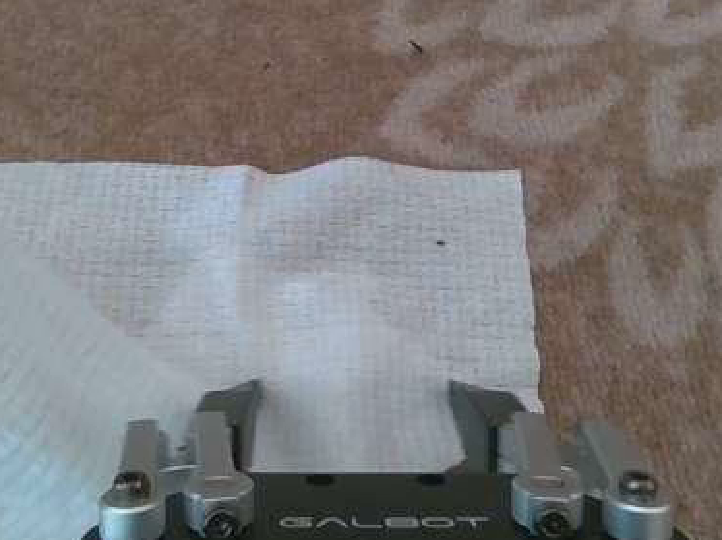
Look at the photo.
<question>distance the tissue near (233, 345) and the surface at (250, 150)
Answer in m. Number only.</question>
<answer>0.074</answer>
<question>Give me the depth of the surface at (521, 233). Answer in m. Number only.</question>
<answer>0.263</answer>
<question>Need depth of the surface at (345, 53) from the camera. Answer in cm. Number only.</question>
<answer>28.6</answer>
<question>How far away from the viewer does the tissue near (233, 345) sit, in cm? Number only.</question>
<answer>22.7</answer>
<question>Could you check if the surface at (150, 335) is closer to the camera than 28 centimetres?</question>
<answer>Yes.</answer>
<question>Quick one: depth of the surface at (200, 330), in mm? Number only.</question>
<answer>227</answer>
